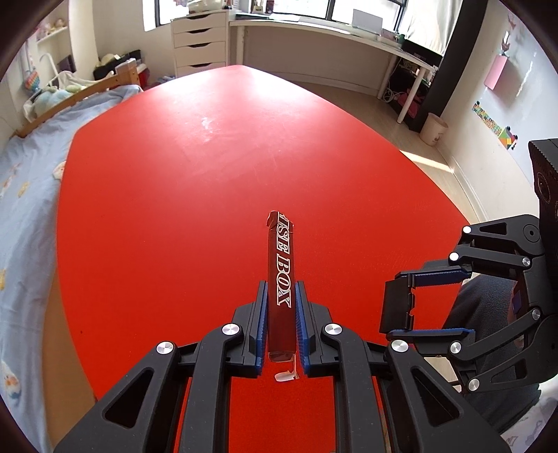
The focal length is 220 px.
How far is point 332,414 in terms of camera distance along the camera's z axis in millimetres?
126

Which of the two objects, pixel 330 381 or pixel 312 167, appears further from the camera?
pixel 312 167

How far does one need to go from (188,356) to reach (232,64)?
151.6cm

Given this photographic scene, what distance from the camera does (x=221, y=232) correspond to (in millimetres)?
202

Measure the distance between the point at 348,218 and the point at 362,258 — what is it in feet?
0.159

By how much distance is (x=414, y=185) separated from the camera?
0.271m

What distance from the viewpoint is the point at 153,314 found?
6.06 inches

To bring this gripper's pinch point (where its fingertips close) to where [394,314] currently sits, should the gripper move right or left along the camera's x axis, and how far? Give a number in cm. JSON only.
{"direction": "right", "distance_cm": 7.5}

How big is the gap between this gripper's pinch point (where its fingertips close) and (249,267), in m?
0.063

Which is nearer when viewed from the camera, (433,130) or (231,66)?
(231,66)

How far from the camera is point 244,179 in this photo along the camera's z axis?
239mm

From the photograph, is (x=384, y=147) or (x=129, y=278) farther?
(x=384, y=147)

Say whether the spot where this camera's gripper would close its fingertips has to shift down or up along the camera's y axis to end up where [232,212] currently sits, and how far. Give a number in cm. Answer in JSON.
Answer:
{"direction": "up", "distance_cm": 5.9}

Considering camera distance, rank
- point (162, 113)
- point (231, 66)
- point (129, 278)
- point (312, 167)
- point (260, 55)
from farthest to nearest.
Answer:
point (260, 55), point (231, 66), point (162, 113), point (312, 167), point (129, 278)

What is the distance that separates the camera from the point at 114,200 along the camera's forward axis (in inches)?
8.19

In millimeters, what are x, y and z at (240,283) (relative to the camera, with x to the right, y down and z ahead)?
(-35, 40, 179)

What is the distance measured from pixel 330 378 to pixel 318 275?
9.3 centimetres

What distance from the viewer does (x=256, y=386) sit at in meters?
0.136

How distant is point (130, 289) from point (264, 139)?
250 millimetres

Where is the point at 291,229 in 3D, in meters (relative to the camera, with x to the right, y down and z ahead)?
(0.006, -0.004, 0.131)

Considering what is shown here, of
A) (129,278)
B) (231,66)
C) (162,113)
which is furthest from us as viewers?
(231,66)

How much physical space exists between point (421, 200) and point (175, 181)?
0.328 metres

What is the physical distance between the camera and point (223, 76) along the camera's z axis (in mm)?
417

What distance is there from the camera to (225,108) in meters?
0.324

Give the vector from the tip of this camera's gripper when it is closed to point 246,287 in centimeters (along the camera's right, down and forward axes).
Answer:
(-3.0, 0.9, 4.7)

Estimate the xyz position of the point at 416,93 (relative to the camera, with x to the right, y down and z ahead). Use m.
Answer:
(1.064, -1.129, 1.169)

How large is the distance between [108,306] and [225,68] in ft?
2.050
